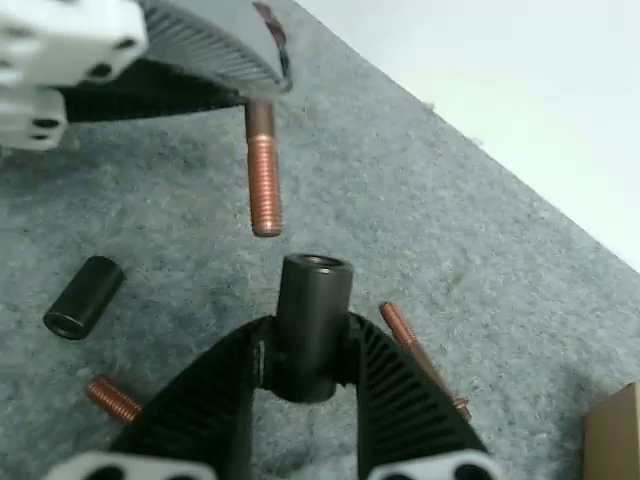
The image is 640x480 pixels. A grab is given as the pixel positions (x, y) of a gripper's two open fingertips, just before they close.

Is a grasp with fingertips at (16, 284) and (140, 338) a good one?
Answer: Yes

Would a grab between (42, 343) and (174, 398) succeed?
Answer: No

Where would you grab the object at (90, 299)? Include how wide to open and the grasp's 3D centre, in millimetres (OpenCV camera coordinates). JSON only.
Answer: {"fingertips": [[40, 284], [134, 315]], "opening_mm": 41, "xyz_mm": [-106, 26, 197]}

